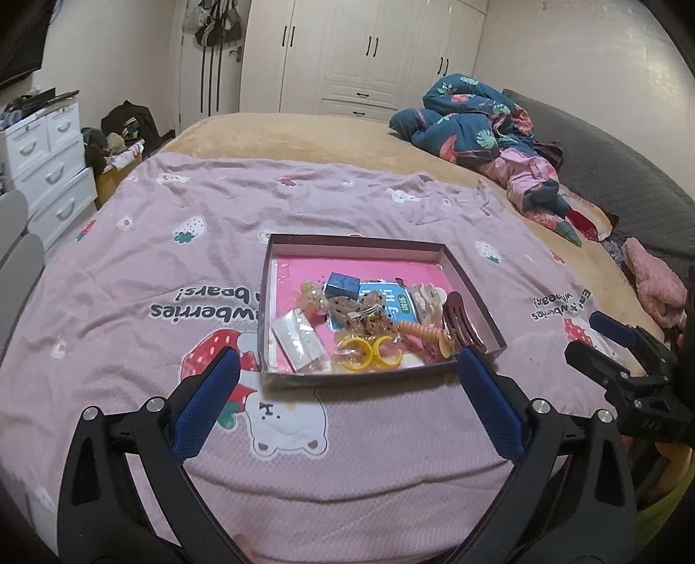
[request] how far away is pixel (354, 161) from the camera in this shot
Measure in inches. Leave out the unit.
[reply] 32.8
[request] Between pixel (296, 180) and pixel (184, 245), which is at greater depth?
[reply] pixel (296, 180)
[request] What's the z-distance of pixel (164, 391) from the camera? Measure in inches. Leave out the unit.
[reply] 8.2
